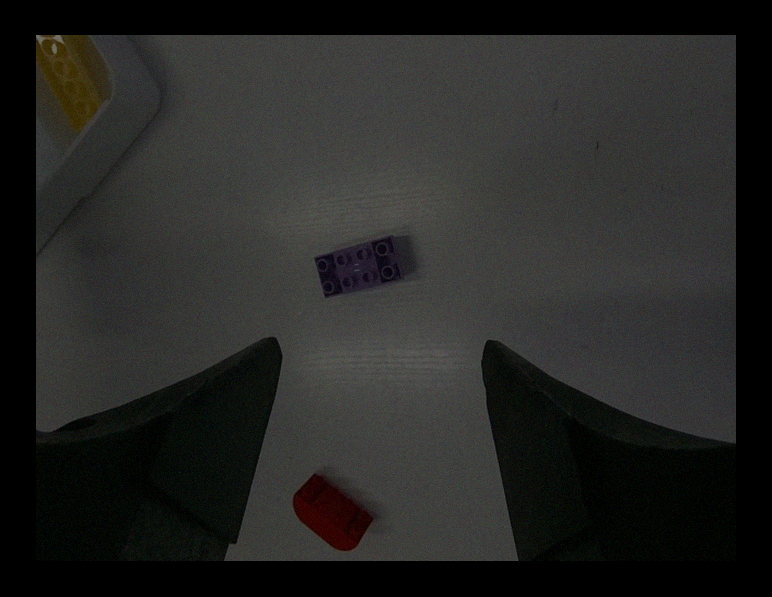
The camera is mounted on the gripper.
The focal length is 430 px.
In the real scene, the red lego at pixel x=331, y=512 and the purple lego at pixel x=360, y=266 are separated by 7.8 in, point to point.
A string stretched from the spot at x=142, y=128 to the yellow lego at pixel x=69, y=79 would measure 2.7 in.
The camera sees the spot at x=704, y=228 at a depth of 9.7 in.
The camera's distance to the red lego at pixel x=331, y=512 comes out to 13.5 in.
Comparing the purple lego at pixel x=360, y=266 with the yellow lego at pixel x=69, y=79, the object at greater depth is the yellow lego.
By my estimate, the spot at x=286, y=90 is 12.6 in from the camera.
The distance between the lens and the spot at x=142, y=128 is 14.3 in.
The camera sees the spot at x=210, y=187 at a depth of 14.1 in.
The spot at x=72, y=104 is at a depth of 14.4 in.
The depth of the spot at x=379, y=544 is 14.1 in.
